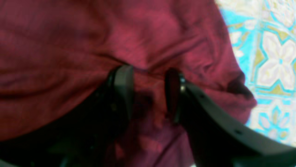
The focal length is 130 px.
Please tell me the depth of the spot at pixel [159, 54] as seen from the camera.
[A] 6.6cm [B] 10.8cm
B
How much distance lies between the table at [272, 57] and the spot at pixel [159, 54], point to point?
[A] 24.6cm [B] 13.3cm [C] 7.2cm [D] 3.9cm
B
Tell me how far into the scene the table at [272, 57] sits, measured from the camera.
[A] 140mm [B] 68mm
A
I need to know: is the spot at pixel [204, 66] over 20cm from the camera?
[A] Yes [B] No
B
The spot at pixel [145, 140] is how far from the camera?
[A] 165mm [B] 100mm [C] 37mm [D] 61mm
B
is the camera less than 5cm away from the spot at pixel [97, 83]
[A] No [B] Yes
A
